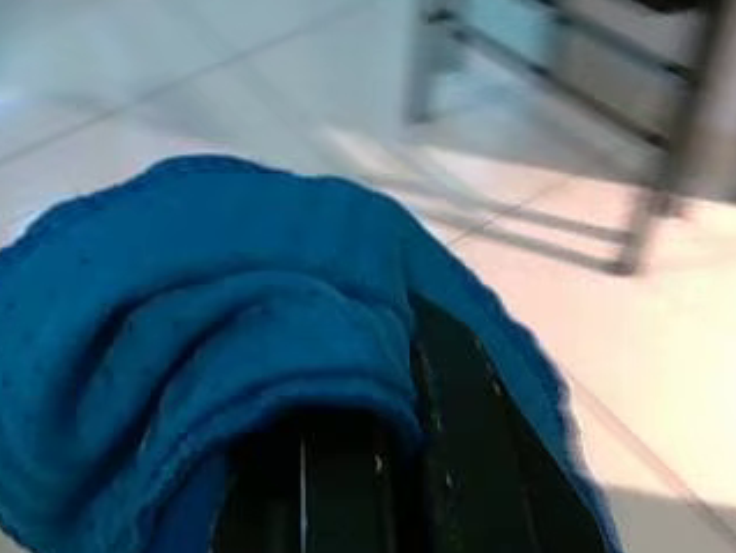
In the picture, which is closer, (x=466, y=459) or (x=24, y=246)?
(x=466, y=459)

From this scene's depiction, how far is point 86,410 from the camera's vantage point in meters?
0.088

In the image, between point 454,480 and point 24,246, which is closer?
point 454,480

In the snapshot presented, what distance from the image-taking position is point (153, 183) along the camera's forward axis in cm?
10.9

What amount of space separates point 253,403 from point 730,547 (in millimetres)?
937

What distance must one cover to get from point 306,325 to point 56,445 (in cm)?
2.7

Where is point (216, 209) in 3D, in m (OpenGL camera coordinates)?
(-0.017, 0.007, -0.101)

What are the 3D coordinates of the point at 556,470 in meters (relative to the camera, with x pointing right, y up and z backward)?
(0.015, -0.016, -0.080)

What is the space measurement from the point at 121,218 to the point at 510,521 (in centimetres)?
5.1

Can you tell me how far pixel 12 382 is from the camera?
88mm

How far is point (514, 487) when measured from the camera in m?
0.075

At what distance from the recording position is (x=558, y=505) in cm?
7.7

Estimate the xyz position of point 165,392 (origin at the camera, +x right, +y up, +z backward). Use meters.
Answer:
(-0.018, -0.010, -0.085)

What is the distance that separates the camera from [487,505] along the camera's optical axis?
73 millimetres

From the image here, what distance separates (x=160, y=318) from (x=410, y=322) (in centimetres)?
2.4

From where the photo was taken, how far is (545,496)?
77mm

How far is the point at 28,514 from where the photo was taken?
9.4cm

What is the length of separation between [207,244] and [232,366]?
19 millimetres

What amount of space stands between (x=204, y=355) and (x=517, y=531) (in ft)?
0.098

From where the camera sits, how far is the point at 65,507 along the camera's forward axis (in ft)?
0.302
